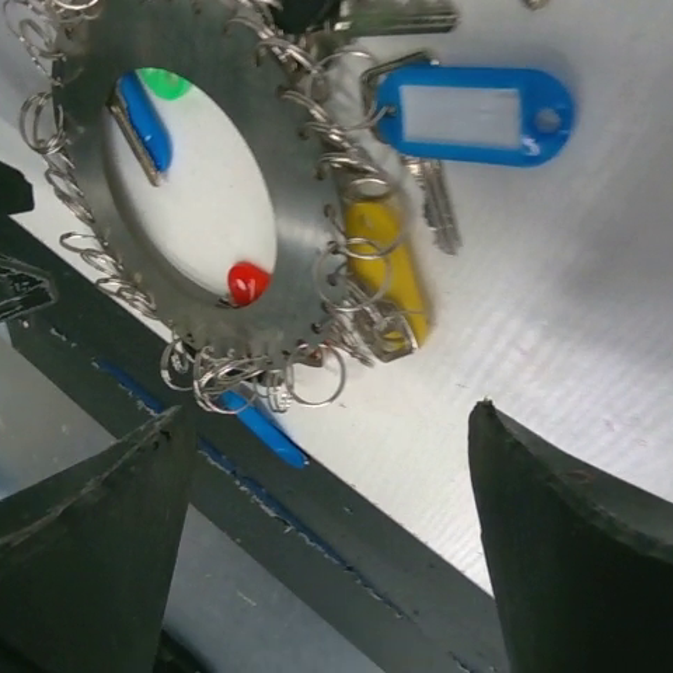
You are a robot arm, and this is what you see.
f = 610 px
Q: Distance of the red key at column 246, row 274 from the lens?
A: about 220 millimeters
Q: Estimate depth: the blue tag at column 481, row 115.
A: about 138 millimeters
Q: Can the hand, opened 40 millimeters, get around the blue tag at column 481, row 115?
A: yes
